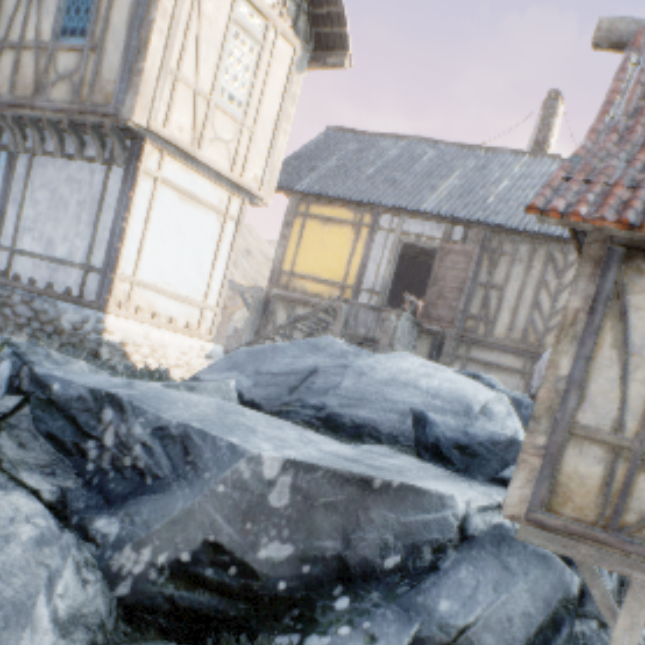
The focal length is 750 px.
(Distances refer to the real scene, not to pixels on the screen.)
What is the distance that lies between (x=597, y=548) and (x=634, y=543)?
0.42 m

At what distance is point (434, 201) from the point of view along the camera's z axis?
2136cm

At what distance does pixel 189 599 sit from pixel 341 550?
1.77 metres

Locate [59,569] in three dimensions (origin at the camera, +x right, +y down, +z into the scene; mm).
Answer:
(-2501, 2353, 6746)

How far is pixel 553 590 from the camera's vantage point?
8762mm

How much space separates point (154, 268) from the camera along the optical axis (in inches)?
543

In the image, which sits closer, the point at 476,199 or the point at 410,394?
the point at 410,394

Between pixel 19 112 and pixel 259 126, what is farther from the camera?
pixel 259 126

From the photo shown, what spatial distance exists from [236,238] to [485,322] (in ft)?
25.9

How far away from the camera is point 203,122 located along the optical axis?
552 inches

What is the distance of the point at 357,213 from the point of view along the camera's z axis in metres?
22.5

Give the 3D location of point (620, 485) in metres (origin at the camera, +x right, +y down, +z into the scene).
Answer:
(2.96, 1.64, 7.20)

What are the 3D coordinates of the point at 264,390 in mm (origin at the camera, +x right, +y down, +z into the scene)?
(-823, 1023, 10595)

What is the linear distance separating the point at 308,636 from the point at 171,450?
261 cm

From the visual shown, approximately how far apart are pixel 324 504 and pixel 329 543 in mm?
499

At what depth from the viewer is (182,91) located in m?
13.5

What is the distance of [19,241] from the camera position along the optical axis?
46.8 ft

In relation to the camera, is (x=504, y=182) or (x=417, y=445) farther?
(x=504, y=182)

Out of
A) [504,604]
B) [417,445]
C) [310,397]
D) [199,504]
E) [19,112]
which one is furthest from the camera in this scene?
[19,112]

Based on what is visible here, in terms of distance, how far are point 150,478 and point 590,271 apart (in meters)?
4.93

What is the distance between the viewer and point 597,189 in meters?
7.74

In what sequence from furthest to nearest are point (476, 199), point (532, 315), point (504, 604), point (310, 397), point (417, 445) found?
point (476, 199) > point (532, 315) > point (310, 397) > point (417, 445) > point (504, 604)

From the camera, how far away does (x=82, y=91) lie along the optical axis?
13.2 meters
